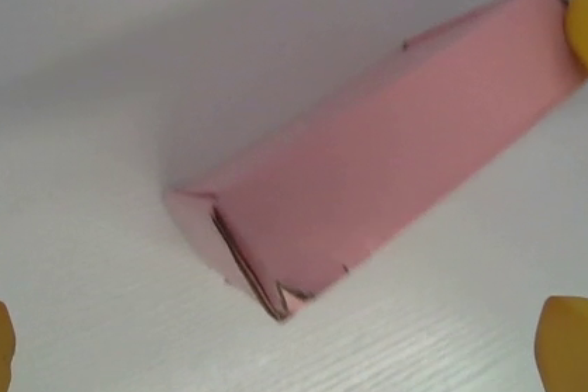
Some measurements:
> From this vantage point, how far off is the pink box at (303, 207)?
The photo places the pink box at a depth of 15.3 cm.
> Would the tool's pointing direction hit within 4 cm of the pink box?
yes
